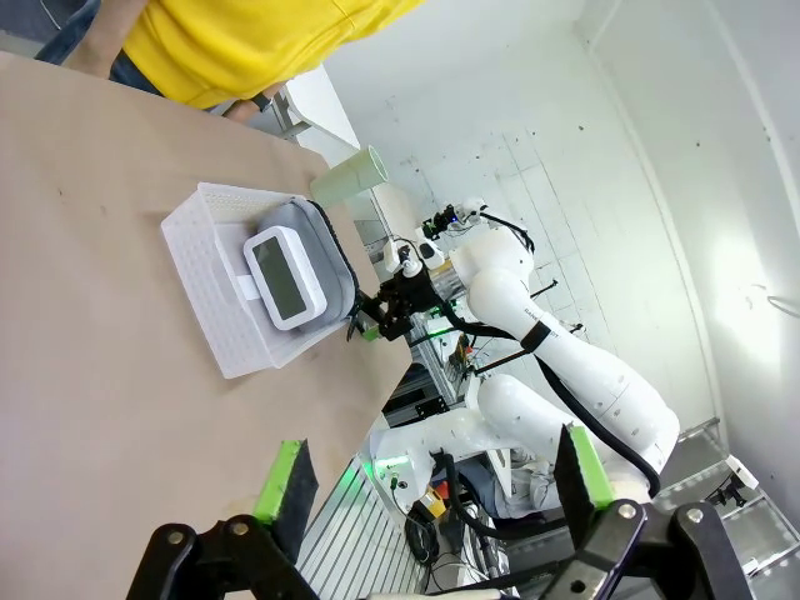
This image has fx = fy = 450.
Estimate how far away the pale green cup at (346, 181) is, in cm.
99.0
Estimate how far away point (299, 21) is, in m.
0.568
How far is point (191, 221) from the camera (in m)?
0.443
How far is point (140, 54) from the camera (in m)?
0.536
